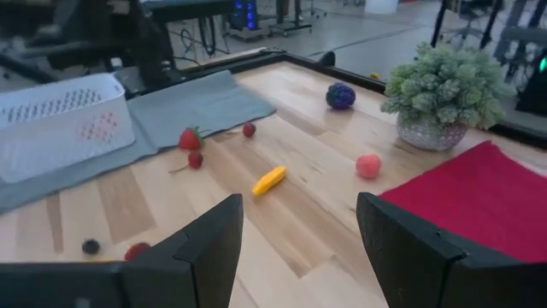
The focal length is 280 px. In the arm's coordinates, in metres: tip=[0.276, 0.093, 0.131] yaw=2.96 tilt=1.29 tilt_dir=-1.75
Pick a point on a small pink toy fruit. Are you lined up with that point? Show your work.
Small pink toy fruit: at (369, 162)
Where the gripper would land if lowered vertically: below the image
Error right in the image ≈ 0.107 m
Error up in the image ≈ 0.202 m
Image right, in the arm's axes = (cos(yaw), sin(yaw)) = (cos(2.96), sin(2.96)) = (-0.984, 0.181)
Image up, in the arm's axes = (-sin(yaw), cos(yaw)) = (-0.181, -0.984)
Move = error right * image right + error up * image up = 0.107 * (-0.984, 0.181) + 0.202 * (-0.181, -0.984) = (-0.142, -0.179) m
New position = tip + move = (0.276, 0.093) + (-0.142, -0.179) = (0.134, -0.086) m
Length of the move = sqrt((-0.142)^2 + (-0.179)^2) = 0.228 m
Lined up (within 0.02 m)? 0.228 >= 0.02, so no
